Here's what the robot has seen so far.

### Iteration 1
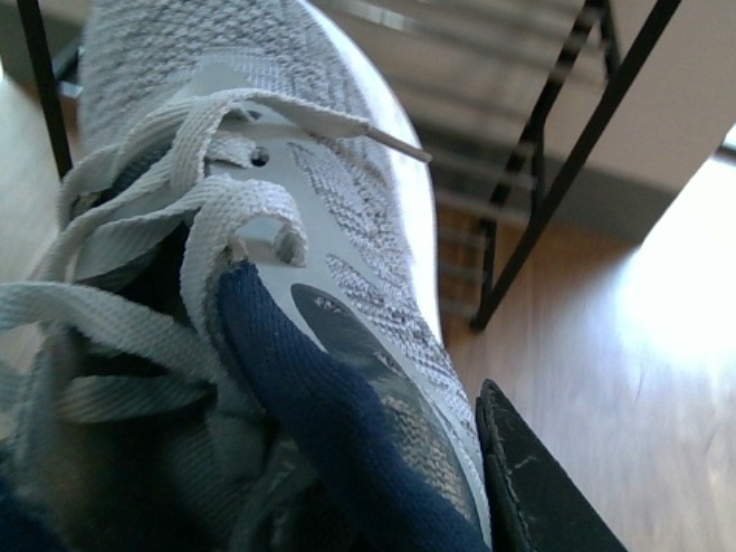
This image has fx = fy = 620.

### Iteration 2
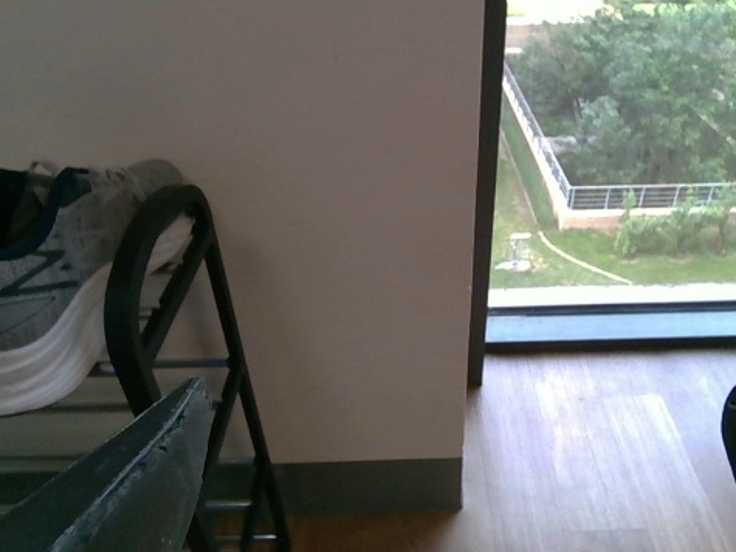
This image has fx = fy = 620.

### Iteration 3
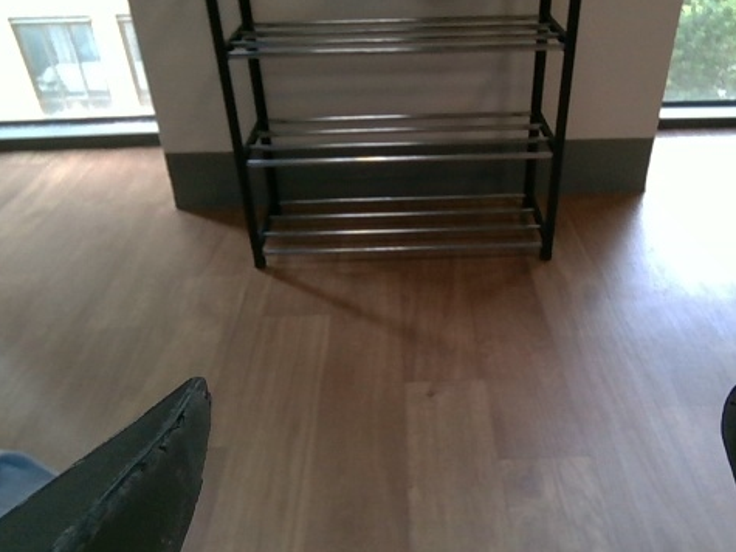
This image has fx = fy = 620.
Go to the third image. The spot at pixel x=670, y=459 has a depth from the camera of 675 millimetres.
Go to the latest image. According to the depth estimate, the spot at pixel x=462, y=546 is 617 millimetres from the camera.
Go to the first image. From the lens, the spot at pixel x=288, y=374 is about 67 millimetres away.
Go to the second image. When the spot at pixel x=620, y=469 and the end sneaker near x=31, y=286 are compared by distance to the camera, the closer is the end sneaker near x=31, y=286.
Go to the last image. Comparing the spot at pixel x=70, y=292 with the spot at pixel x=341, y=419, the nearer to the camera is the spot at pixel x=341, y=419.
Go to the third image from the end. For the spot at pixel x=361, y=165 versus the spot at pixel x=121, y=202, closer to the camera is the spot at pixel x=121, y=202.
